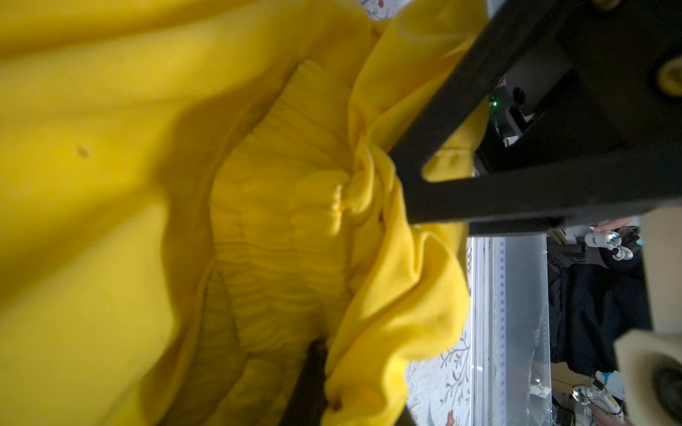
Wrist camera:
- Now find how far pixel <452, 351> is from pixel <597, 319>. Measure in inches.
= 38.5
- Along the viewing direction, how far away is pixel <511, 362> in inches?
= 14.3
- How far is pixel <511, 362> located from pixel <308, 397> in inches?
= 16.9
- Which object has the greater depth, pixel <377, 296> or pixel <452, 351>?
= pixel <452, 351>
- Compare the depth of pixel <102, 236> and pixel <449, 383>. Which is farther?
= pixel <449, 383>
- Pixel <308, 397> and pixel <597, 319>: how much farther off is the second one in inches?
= 29.5
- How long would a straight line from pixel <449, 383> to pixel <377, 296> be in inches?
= 8.7
